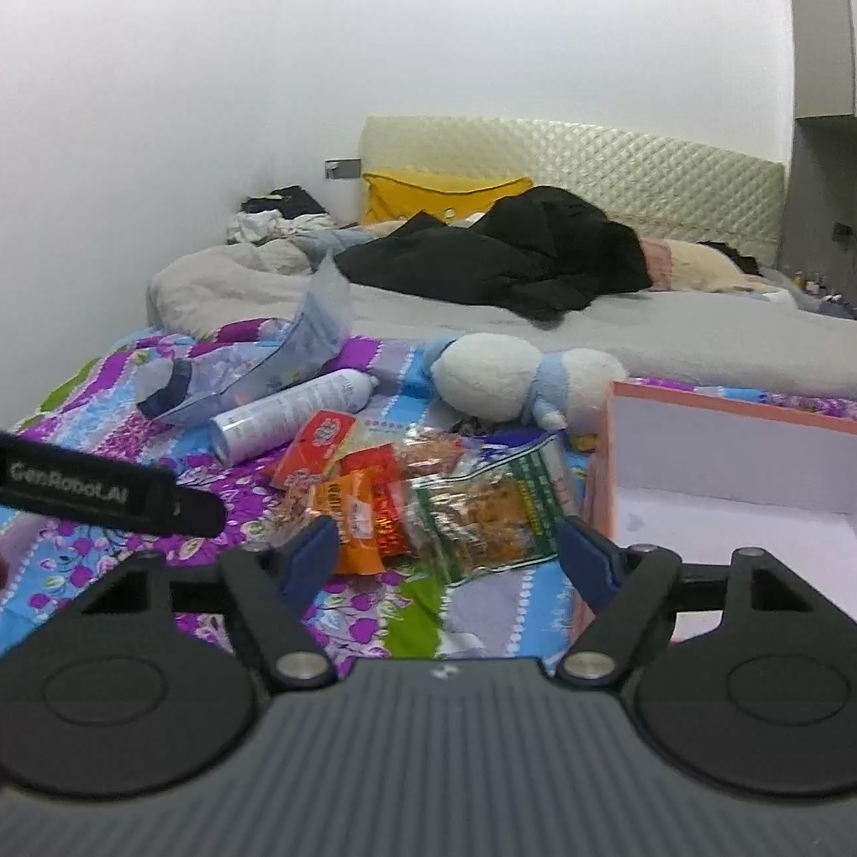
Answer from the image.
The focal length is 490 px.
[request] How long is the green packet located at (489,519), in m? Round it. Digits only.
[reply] 0.14
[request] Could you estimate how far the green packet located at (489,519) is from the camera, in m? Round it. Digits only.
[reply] 0.41
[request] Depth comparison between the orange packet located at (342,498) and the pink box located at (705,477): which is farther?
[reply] pink box
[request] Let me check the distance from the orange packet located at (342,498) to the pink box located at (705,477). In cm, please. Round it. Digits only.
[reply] 37
